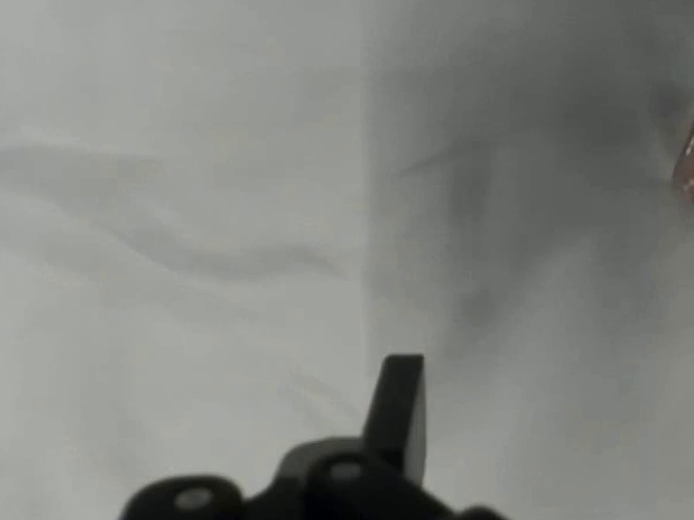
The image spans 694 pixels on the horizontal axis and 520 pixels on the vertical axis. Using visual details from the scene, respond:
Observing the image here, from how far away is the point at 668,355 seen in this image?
0.22m

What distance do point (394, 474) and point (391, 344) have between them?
0.386 feet

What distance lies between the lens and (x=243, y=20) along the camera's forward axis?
8.36 inches

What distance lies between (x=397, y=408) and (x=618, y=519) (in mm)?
135

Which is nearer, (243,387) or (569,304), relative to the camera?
(569,304)

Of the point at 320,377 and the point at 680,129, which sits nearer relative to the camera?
the point at 680,129

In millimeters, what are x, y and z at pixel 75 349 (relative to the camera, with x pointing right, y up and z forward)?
(-72, -24, 248)

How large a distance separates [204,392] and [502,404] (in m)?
0.08

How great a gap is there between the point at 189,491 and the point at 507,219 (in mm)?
127

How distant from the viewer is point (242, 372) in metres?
0.24

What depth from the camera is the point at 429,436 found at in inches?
9.41

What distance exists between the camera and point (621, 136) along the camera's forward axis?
0.20 metres

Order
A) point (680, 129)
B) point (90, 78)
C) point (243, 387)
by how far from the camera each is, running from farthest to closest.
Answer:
point (243, 387), point (90, 78), point (680, 129)

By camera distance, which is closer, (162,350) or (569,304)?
(569,304)

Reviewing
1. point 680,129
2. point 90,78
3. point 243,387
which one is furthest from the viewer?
point 243,387

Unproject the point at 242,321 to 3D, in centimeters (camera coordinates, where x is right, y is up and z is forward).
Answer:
(-2.7, -1.7, 23.7)

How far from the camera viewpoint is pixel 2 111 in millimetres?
230

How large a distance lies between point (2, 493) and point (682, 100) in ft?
0.72

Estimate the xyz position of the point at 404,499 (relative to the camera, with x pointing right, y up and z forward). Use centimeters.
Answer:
(0.7, -3.0, 10.8)

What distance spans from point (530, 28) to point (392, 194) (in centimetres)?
5.3

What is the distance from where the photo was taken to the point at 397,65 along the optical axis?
209mm

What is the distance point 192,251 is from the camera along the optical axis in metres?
0.23

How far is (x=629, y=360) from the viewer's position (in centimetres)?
22.2
